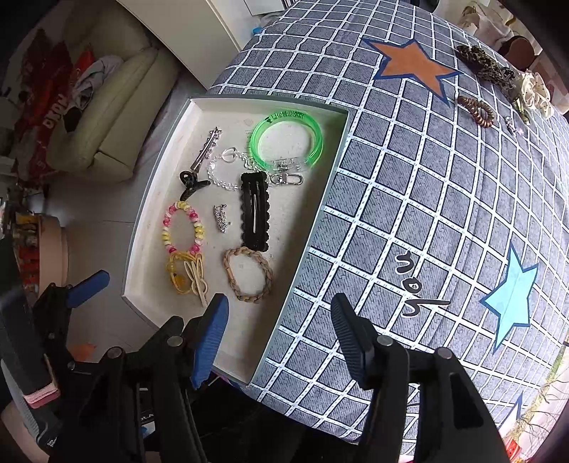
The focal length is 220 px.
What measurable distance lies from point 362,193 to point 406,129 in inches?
3.94

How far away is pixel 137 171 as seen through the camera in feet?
3.391

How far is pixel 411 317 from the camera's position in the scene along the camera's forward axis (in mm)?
184

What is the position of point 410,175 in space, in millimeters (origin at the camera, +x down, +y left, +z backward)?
(-70, -138, -192)

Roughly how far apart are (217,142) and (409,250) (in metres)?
0.252

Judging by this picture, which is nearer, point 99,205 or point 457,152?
point 457,152

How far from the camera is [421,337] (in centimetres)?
17.9

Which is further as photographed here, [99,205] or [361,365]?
[99,205]

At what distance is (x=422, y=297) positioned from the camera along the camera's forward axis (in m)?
0.183

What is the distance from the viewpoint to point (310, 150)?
21.7cm

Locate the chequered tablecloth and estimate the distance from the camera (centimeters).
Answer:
(426, 213), 18.6 centimeters

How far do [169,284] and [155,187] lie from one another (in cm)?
12.9

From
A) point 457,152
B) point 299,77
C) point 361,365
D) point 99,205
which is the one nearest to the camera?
point 361,365

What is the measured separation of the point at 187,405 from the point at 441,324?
24.0cm

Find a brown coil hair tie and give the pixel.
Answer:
(477, 110)

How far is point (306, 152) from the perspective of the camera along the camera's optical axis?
0.714 feet

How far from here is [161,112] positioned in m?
0.988

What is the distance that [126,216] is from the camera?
3.423 feet

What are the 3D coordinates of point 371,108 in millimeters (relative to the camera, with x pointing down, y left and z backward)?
(-157, -108, -204)
